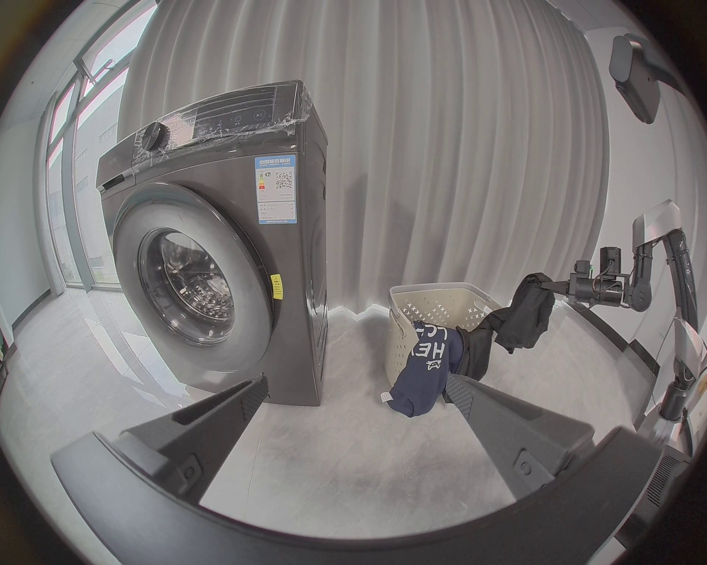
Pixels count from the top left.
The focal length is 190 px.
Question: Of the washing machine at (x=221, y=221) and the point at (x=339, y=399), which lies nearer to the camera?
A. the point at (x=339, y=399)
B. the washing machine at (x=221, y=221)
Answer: B

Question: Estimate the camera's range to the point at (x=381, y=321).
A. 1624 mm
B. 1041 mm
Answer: B

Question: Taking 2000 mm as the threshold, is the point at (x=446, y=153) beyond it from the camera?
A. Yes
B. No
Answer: B

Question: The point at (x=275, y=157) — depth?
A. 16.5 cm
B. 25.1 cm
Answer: B

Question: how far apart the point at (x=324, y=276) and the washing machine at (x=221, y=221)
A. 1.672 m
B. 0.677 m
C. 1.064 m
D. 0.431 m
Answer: D

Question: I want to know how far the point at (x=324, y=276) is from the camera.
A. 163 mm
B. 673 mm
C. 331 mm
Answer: B

